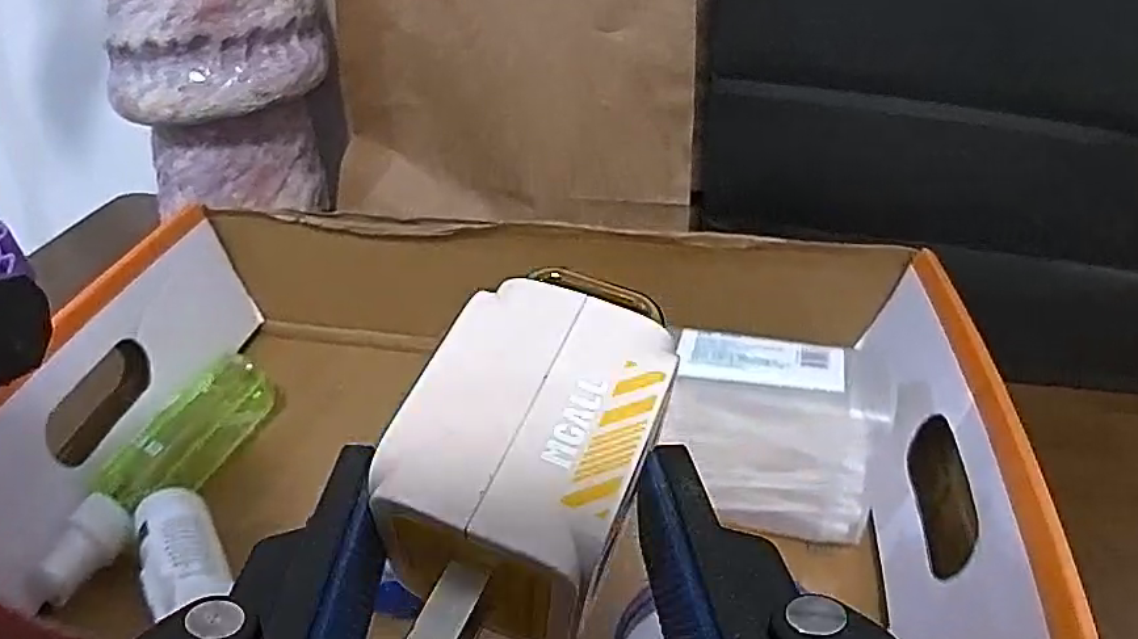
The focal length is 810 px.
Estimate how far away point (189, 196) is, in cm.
43.2
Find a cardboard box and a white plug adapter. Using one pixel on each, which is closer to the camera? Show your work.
Cardboard box: pixel (340, 307), depth: about 37.1 cm
White plug adapter: pixel (508, 462), depth: about 10.1 cm
Compare the depths: 10.1 < 37.1
Closer: white plug adapter
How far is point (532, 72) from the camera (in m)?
0.385
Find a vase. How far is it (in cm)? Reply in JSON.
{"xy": [215, 29], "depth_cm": 37.7}
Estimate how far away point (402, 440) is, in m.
0.103
